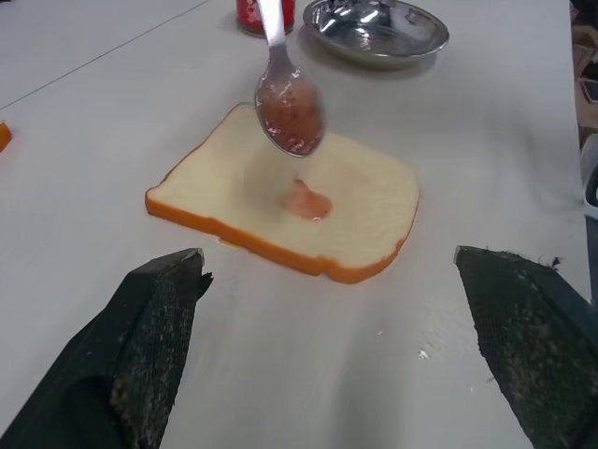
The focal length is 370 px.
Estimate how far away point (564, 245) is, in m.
0.222
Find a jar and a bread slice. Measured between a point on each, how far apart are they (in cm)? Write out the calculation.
Jar: pixel (252, 22), depth ≈ 35.1 cm
Bread slice: pixel (227, 189), depth ≈ 21.2 cm
Gap in the image plane ≈ 17.5 cm
Depth gap = 35.1 - 21.2 = 13.9 cm
Straight-line distance = sqrt(gap in the image plane^2 + depth gap^2) = sqrt(17.5^2 + 13.9^2) = 22.3 cm
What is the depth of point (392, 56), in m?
0.326
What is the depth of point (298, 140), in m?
0.180
